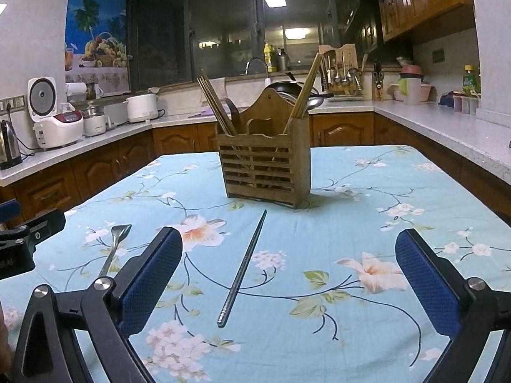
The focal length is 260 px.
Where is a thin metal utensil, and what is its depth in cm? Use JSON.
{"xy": [227, 307], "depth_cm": 20.1}
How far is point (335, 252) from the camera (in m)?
0.274
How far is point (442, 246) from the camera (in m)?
0.248
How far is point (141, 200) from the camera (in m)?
0.450
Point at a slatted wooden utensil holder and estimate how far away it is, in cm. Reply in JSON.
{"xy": [261, 167], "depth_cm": 40.6}
